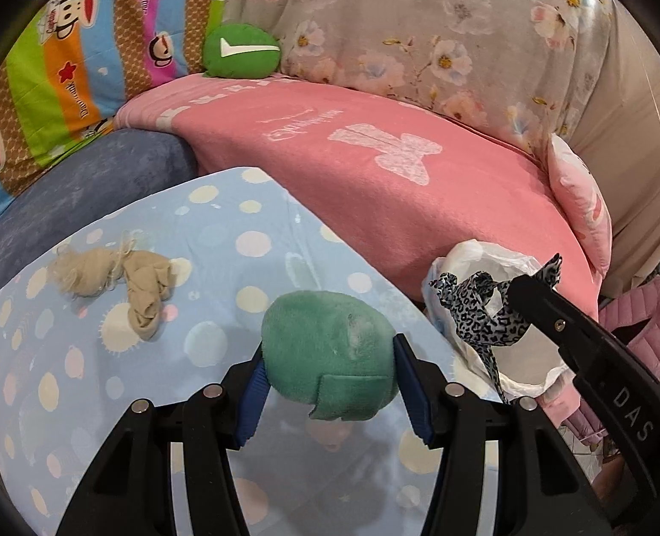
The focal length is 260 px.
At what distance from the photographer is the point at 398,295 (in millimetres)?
307

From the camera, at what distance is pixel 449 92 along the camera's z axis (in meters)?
0.732

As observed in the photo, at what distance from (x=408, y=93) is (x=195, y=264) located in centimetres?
97.4

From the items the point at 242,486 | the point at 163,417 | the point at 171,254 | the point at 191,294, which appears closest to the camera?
the point at 163,417

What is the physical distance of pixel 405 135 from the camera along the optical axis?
1.886 ft

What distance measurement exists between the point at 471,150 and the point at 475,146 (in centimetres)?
6.2

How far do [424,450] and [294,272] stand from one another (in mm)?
240

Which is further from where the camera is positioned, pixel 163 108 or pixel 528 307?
pixel 163 108

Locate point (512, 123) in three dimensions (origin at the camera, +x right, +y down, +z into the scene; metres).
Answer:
(0.669, -0.533, 0.680)

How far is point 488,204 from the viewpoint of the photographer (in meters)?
0.430

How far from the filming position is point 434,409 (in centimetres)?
6.6

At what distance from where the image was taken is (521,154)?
736mm

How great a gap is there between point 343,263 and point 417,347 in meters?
0.134

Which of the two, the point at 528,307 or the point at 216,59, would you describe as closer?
the point at 528,307

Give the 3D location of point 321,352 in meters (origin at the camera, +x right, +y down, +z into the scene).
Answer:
(-0.003, 0.032, 0.096)

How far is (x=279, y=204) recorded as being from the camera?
1.265ft

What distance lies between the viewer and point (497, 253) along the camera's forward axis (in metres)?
0.353

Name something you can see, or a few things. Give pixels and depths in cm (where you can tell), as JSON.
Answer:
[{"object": "pink jacket", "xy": [643, 318]}, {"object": "dotted blue table", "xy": [229, 267], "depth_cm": 29.3}, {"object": "blue-grey cushion", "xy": [89, 182]}, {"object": "round green plush ball", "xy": [327, 353], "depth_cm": 9.6}]
